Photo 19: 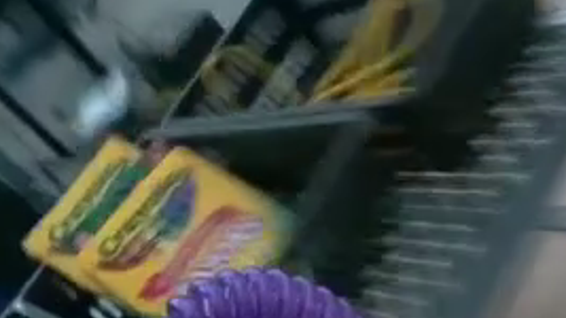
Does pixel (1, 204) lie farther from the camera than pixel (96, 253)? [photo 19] yes
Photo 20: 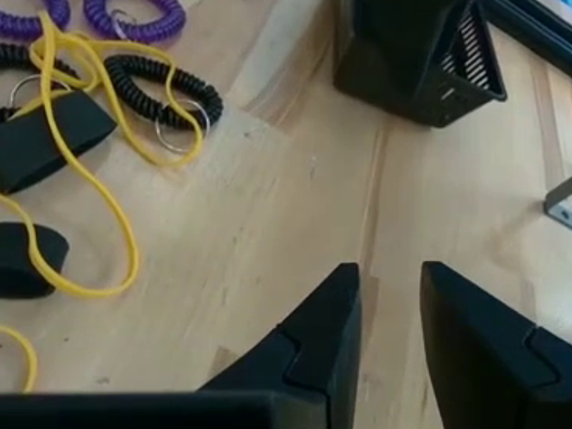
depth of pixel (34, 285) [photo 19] 31.3 centimetres
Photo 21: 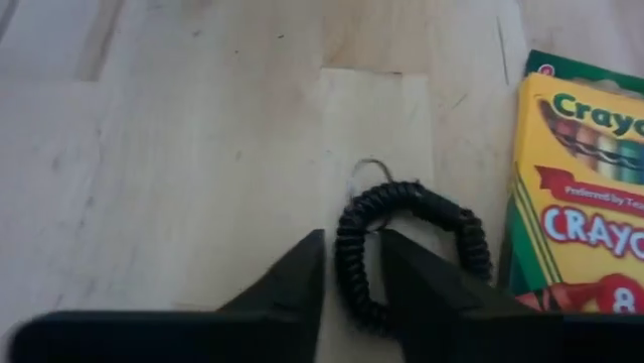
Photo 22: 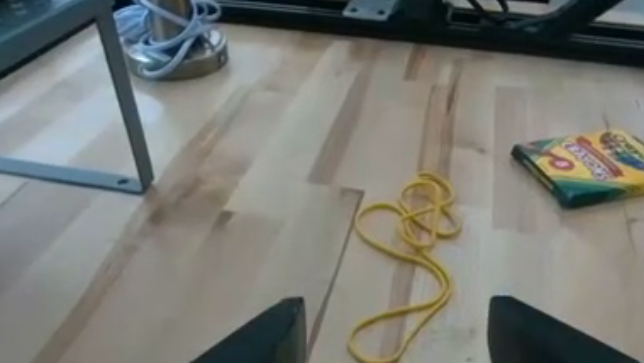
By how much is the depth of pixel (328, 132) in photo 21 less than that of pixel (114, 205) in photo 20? 9.3 centimetres
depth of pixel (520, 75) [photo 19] 29.6 centimetres
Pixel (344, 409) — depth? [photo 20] 7.2 centimetres
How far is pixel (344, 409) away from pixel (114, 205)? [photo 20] 16.0 centimetres
